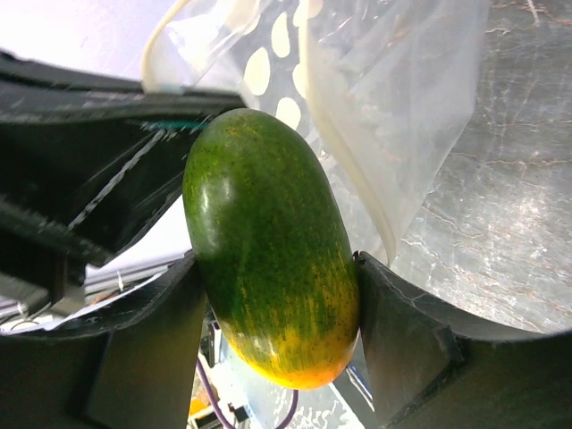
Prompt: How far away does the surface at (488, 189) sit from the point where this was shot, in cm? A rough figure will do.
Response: 23

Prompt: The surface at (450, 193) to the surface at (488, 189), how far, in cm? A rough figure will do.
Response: 3

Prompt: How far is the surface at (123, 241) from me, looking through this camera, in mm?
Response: 138

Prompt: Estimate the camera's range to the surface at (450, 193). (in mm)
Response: 250

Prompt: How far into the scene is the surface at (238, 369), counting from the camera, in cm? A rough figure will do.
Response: 76

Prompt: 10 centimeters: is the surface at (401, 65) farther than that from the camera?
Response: yes

